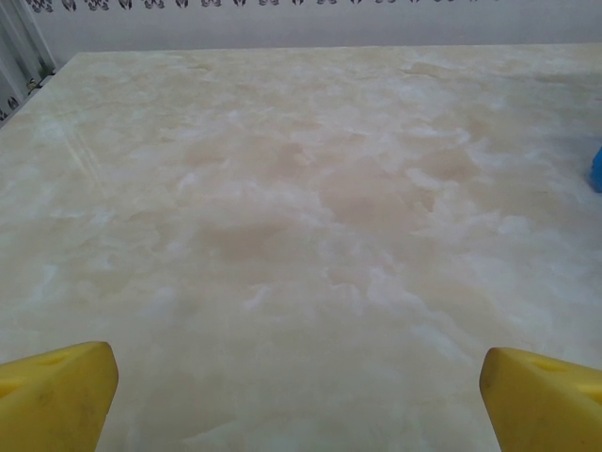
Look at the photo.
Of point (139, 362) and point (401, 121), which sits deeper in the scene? point (401, 121)
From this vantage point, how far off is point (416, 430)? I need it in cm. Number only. 14.5
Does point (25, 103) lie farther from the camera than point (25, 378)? yes
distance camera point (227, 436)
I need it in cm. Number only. 14.6
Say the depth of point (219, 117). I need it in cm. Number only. 30.5
